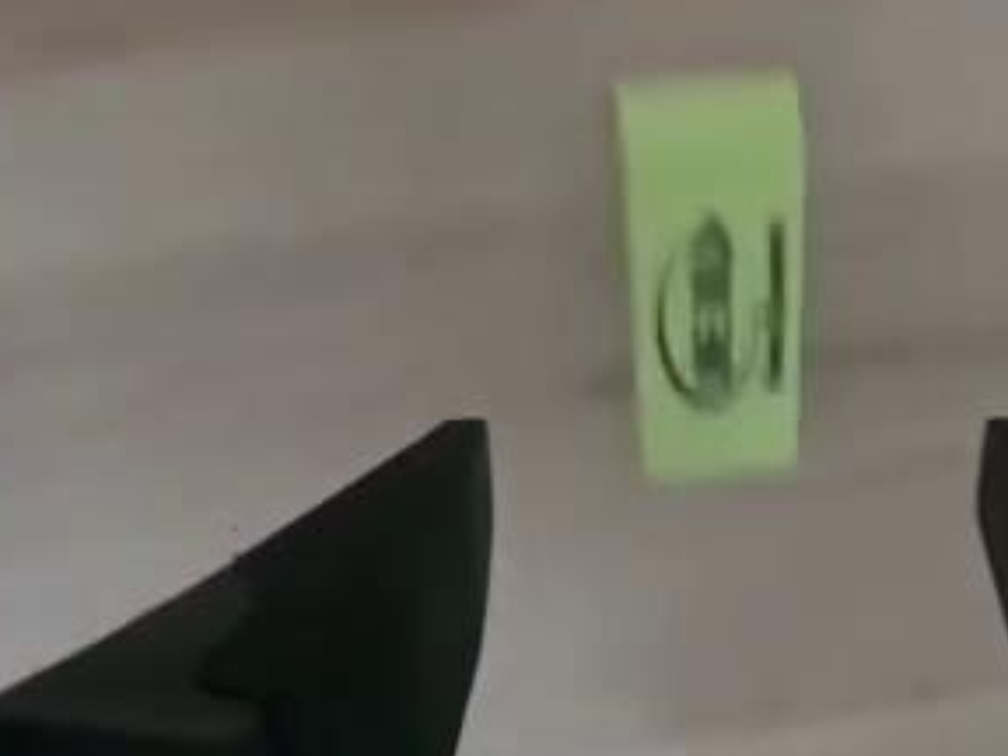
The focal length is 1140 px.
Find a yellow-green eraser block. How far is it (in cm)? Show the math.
Location: (712, 127)
Edges: (631, 283), (802, 272)
Span in the image = sqrt((802 - 631)**2 + (283 - 272)**2) = 171 px
Real span ~ 2.0 cm
Distance from the camera = focal length * real span / span in the image = 1140 * 2.0 / 171 = 13.3 cm
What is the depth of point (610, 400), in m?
0.14
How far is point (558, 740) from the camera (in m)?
0.17
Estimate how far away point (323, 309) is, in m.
0.13
